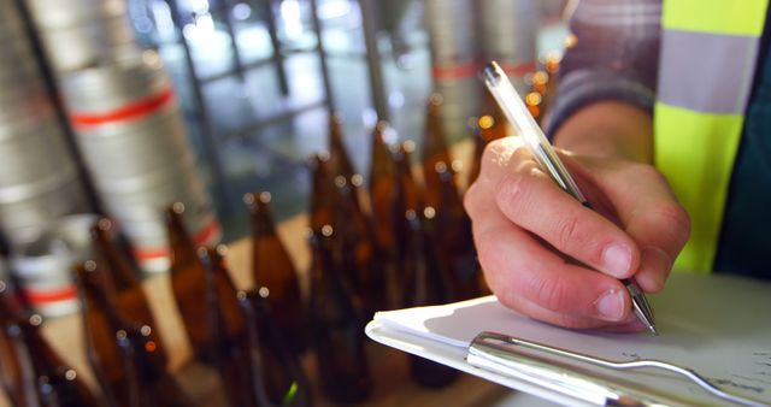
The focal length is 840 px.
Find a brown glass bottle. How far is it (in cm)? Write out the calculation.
Position in the image: (425, 294)
Opposite edges: (416, 212), (435, 385)
Span in the image = sqrt((435 - 416)^2 + (385 - 212)^2) = 174 px
Actual span ≈ 21.0 cm
Depth = focal length * actual span / span in the image = 840 * 21.0 / 174 = 101.4 cm
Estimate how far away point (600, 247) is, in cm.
55.8
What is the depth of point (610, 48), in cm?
83.0
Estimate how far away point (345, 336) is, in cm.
98.8
